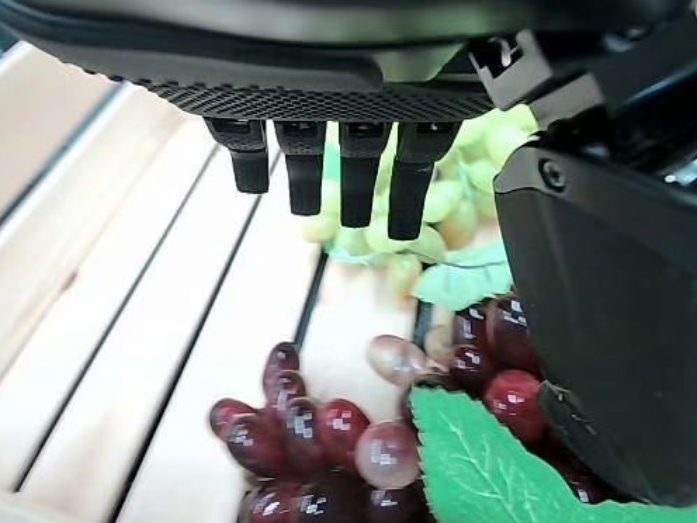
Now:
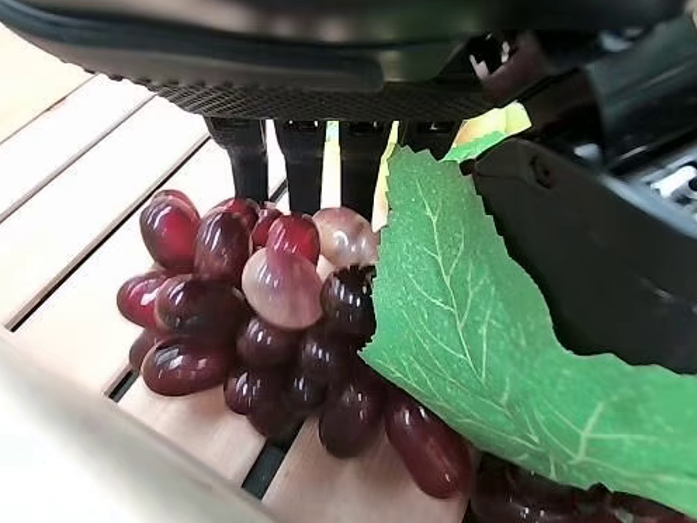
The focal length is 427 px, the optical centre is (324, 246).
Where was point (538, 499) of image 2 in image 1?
out of view
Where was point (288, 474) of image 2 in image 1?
out of view
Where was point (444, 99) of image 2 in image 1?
on the gripper
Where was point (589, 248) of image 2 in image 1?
on the gripper
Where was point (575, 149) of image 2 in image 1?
on the gripper
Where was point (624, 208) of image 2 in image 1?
on the gripper
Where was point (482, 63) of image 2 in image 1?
on the gripper
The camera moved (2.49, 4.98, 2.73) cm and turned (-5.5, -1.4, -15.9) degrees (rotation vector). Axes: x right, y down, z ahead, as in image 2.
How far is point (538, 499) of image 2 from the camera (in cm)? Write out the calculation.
Same point in image 1: out of view, so can't triangulate
Estimated depth: about 10.5 cm
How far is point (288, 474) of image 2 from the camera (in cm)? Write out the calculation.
Same point in image 1: out of view, so can't triangulate
Estimated depth: about 13.1 cm
